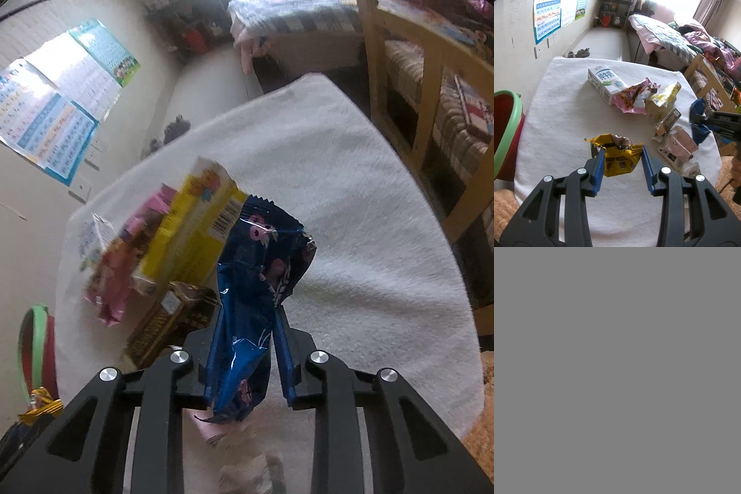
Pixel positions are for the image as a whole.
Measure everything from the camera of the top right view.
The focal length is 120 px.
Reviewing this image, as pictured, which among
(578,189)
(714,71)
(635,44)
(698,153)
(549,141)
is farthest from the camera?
(635,44)

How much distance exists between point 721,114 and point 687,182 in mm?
149

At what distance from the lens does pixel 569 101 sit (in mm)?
255

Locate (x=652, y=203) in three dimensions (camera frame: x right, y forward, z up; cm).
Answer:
(6.4, 17.9, -15.4)

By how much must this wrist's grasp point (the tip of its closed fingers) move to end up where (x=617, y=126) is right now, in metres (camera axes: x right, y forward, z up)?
(-0.008, 0.117, 0.023)

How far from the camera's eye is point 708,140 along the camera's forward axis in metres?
0.281

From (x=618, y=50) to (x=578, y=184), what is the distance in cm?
158.0

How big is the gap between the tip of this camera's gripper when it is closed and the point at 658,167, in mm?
53

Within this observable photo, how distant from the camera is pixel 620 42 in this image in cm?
148.7

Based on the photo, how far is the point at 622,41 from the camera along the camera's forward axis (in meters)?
1.513

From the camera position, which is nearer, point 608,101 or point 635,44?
point 608,101

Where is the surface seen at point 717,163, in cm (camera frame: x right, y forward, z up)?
(30.6, 24.6, -12.9)

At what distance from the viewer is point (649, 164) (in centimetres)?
8.8

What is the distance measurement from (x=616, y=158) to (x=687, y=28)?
194.6cm

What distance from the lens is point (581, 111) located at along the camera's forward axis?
24.9cm

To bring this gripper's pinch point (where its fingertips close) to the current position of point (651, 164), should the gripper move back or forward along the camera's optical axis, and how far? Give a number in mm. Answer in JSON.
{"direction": "back", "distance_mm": 45}

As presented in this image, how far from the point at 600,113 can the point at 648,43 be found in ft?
2.116

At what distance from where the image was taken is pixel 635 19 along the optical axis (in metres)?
1.175

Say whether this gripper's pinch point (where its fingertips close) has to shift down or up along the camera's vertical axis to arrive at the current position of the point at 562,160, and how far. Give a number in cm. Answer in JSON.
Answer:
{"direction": "down", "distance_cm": 3.9}

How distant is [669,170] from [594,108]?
0.710 ft

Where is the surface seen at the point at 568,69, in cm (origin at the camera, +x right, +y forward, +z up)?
(-15.1, 30.8, 16.1)

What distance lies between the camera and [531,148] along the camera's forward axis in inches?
7.22

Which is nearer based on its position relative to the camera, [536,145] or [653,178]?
[653,178]

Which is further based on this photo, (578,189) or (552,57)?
(552,57)

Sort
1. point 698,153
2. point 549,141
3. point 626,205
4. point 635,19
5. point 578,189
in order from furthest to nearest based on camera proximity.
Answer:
point 635,19, point 698,153, point 549,141, point 626,205, point 578,189

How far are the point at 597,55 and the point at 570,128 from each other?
4.061 ft

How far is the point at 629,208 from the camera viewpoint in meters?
0.169
